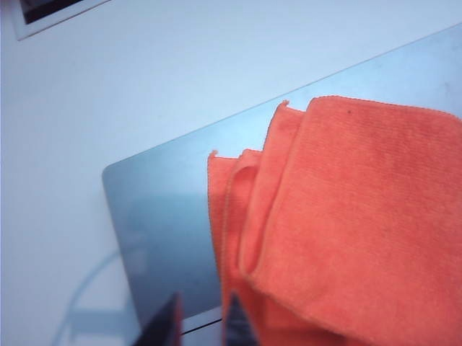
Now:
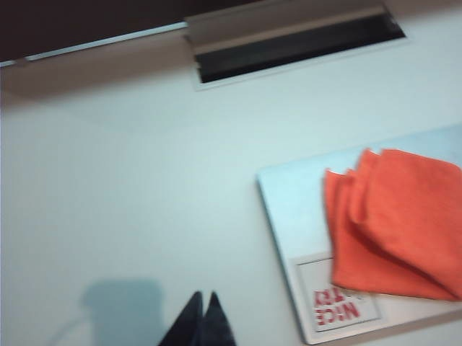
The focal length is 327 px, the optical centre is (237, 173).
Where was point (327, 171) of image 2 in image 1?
[212, 158]
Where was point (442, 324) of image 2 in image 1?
out of view
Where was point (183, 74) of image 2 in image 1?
[2, 15]
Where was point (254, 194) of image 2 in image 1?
[110, 206]
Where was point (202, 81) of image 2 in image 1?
[27, 21]
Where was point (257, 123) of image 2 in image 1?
[113, 79]
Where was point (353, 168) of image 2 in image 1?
[262, 141]
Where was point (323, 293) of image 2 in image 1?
out of view
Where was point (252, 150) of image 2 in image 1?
[106, 128]
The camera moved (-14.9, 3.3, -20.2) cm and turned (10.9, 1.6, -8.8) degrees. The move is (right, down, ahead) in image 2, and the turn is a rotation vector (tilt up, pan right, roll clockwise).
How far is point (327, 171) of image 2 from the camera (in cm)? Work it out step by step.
Same point in image 1: (212, 158)
Lens distortion: small
Corrected for the turn = (212, 158) rotated by (-10.9, -1.6, 8.8) degrees = (200, 216)
Shift in x = 200 - 327 = -127 px
Pixels from centre = 200 - 237 = -37 px
Depth = (focal length · move right - pixels from centre · move ahead) / shift = (327 · (-14.9) - (-37) · (-20.2)) / (-127) = (-4872.3 - 747.4) / (-127) = -5619.7 / (-127) = 44.2 cm
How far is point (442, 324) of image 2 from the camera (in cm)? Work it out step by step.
Same point in image 1: out of view, so can't triangulate
Depth by eye ≈ 38.3 cm
